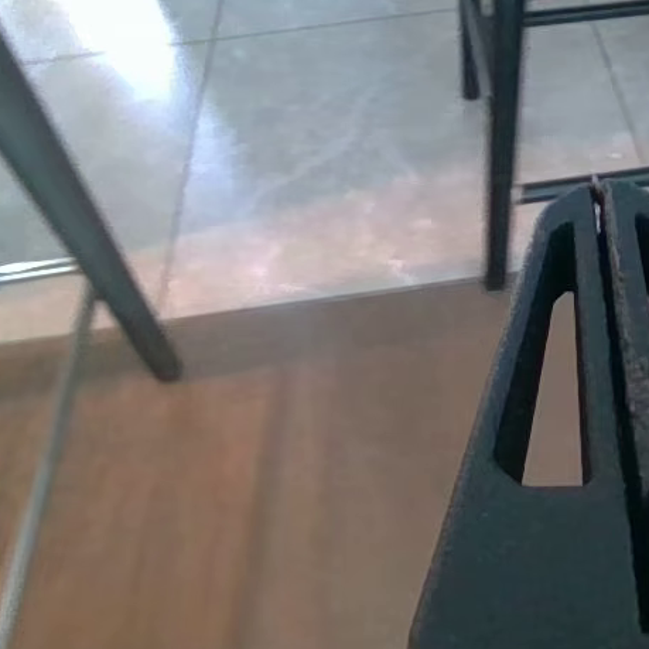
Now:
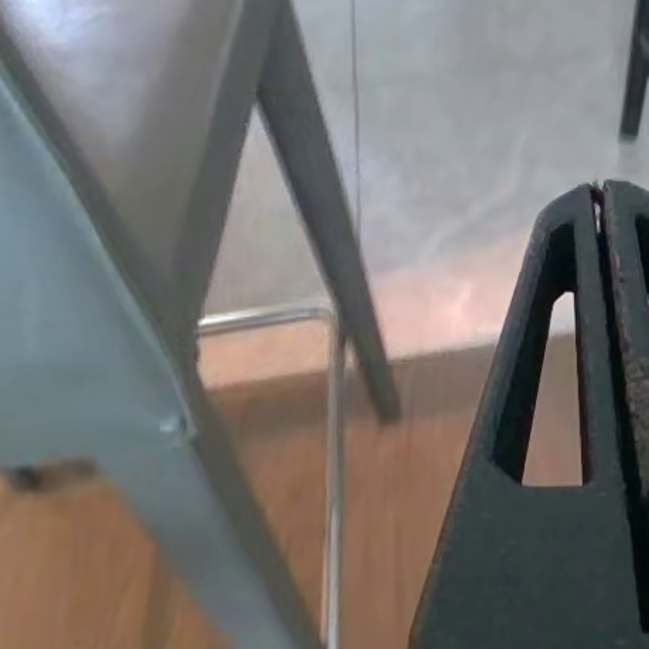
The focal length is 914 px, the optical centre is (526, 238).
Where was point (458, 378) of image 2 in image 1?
[248, 337]
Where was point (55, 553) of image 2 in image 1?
out of view
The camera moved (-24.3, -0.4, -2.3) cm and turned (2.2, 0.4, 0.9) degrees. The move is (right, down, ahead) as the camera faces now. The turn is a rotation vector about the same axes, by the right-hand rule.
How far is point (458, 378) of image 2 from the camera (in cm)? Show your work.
Same point in image 1: (248, 337)
Lens distortion: small
Without the rotation = (248, 337) rotated by (-2.2, -0.4, -0.9) degrees = (241, 377)
Shift in x = 241 - 458 = -217 px
Pixels from centre = 241 - 526 = -285 px
Depth = (focal length * move right - pixels from centre * move ahead) / shift = (914 * (-24.3) - (-285) * (-2.3)) / (-217) = (-22210.2 - 655.5) / (-217) = -22865.7 / (-217) = 105.4 cm
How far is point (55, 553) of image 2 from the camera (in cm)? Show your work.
Same point in image 1: out of view, so can't triangulate
Depth: about 90.9 cm
